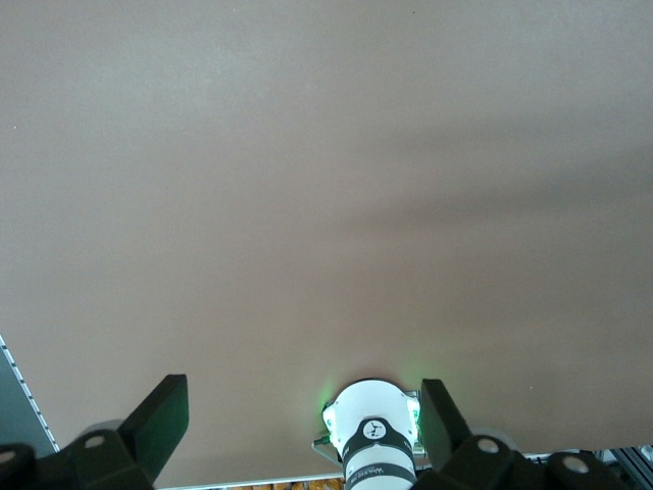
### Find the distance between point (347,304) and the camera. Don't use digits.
seventy centimetres

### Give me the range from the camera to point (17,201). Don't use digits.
sixty-three centimetres

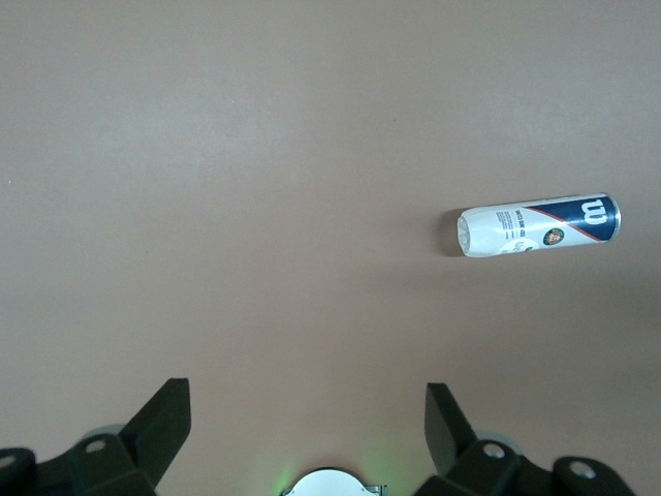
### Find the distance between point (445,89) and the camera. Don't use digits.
sixty centimetres

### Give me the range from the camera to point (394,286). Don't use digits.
sixty-six centimetres

